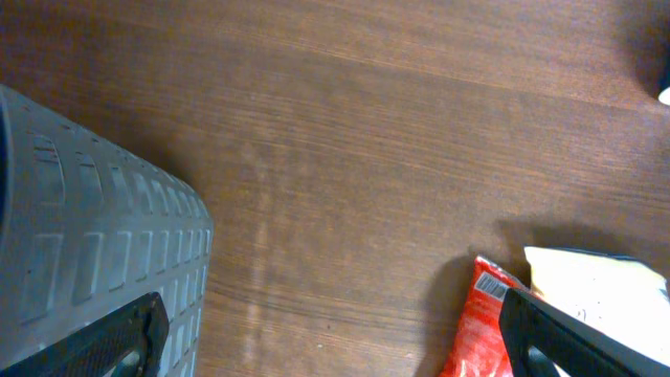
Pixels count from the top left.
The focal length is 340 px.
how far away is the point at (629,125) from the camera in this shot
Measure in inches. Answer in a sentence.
The estimated depth of the point at (629,125) from the camera is 13.9 in.
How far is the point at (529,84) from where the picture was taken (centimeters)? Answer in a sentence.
Relative to the camera, the point at (529,84) sits at a depth of 36.0 cm.
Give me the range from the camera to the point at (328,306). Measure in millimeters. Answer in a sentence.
From where the picture was taken, the point at (328,306) is about 341 mm away.
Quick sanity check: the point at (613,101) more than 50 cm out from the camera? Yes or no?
No
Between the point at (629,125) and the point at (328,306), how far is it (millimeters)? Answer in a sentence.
The distance of the point at (328,306) from the point at (629,125) is about 367 mm.
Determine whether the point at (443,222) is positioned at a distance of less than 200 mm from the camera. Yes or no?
No
